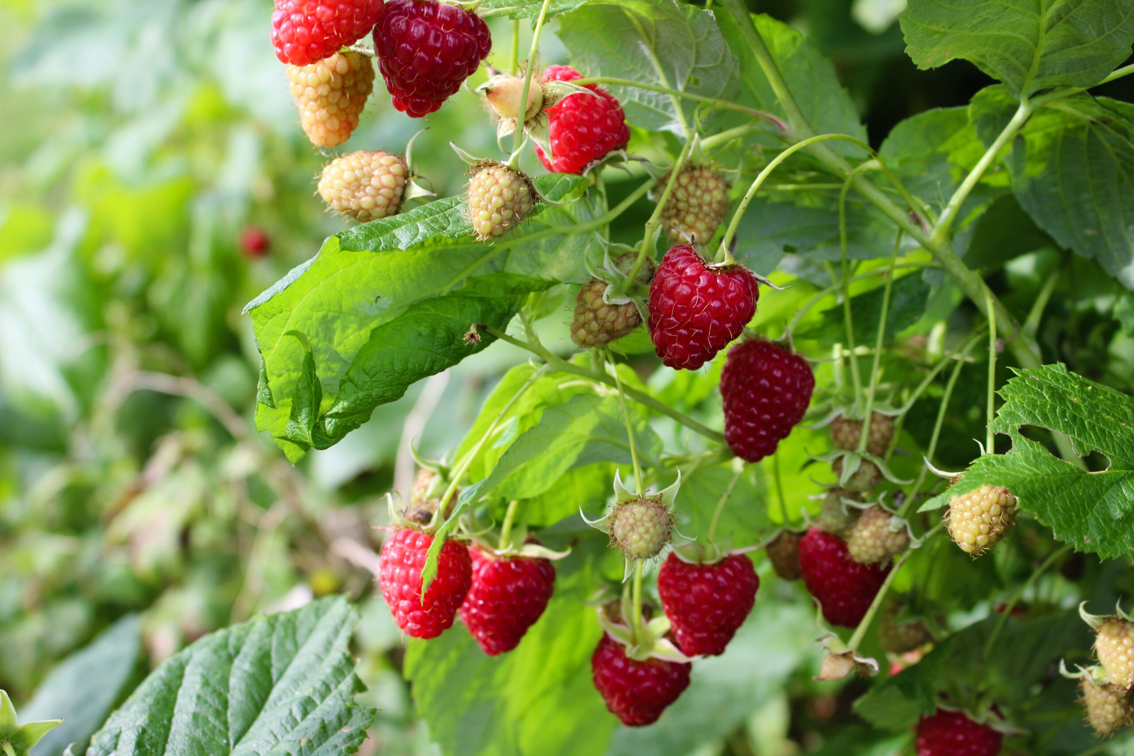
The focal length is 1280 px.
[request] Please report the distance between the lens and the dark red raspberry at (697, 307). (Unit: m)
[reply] Roughly 0.21 m.
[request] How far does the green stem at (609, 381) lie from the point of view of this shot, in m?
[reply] Roughly 0.25 m.
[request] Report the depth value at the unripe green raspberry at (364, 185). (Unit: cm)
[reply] Roughly 23 cm.
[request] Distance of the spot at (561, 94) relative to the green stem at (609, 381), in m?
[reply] Roughly 0.06 m.
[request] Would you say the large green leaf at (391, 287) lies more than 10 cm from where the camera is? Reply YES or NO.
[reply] YES.
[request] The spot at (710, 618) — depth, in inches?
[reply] Roughly 10 in.
